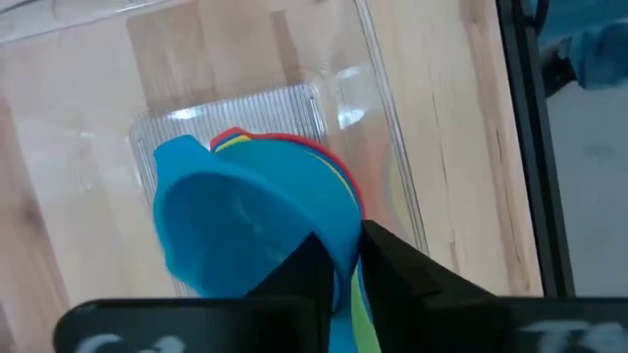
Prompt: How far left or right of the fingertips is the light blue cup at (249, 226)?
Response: left: 3.7 cm

